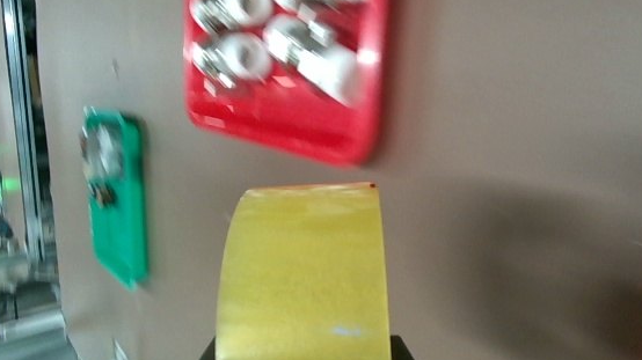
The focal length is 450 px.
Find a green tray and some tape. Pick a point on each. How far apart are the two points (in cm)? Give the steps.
Green tray: pixel (111, 138), depth ~ 80.5 cm
Tape: pixel (301, 329), depth ~ 13.1 cm
Offset in the image plane ~ 43.0 cm
Depth offset = 80.5 - 13.1 = 67.4 cm
Total distance = sqrt(offset in the image plane**2 + depth offset**2) = sqrt(43.0**2 + 67.4**2) = 79.9 cm
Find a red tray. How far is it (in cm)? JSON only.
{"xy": [281, 114], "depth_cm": 46.5}
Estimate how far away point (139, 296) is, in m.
0.903
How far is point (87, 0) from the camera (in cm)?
93.0
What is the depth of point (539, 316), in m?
0.293
